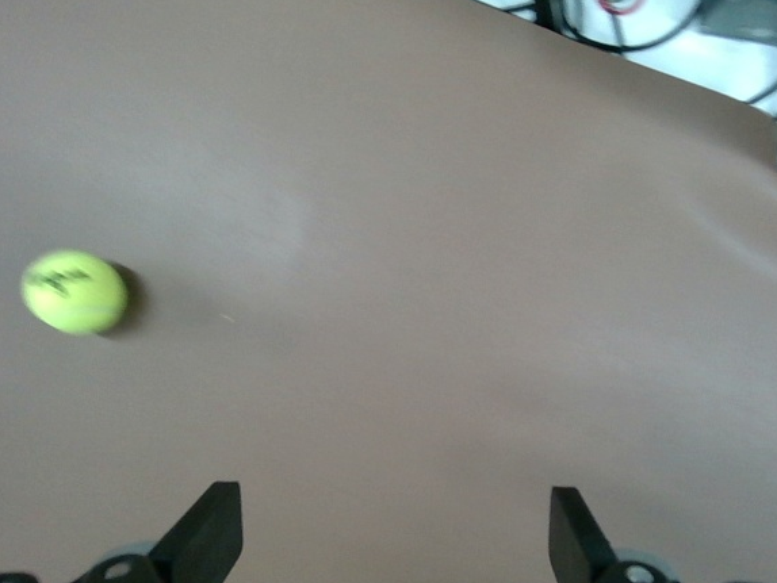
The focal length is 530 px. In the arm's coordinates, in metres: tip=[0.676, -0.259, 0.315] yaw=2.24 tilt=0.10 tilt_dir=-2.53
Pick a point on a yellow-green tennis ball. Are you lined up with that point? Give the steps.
Yellow-green tennis ball: pixel (75, 291)
Going straight down, the gripper lands at: (417, 387)
Gap right in the picture ≈ -0.278 m
Gap up in the picture ≈ 0.090 m
Picture right, in the arm's axes = (cos(yaw), sin(yaw)) = (cos(2.24), sin(2.24)) = (-0.620, 0.784)
Picture up, in the arm's axes = (-sin(yaw), cos(yaw)) = (-0.784, -0.620)
Move = gap right * picture right + gap up * picture up = -0.278 * (-0.620, 0.784) + 0.090 * (-0.784, -0.620) = (0.102, -0.274) m
New position = tip + move = (0.676, -0.259) + (0.102, -0.274) = (0.778, -0.533) m
Distance to move = sqrt(0.102^2 + (-0.274)^2) = 0.292 m
Lined up (within 0.02 m)? 0.292 >= 0.02, so no
